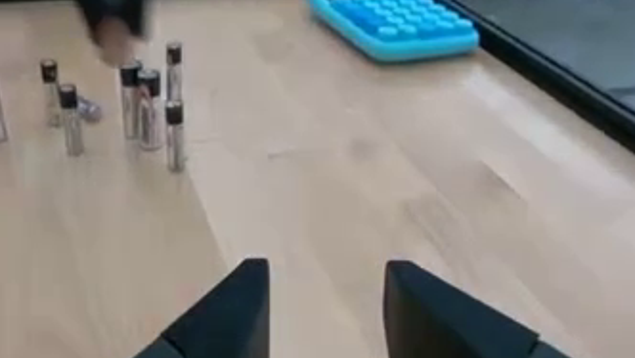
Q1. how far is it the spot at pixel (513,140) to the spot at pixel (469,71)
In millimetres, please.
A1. 111

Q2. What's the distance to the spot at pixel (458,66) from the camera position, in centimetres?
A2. 53.4

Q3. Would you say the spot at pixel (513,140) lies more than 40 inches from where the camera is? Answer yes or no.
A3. No

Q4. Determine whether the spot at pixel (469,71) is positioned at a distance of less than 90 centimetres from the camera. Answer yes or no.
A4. Yes

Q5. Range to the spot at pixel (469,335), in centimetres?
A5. 7.5

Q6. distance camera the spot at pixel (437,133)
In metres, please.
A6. 0.437

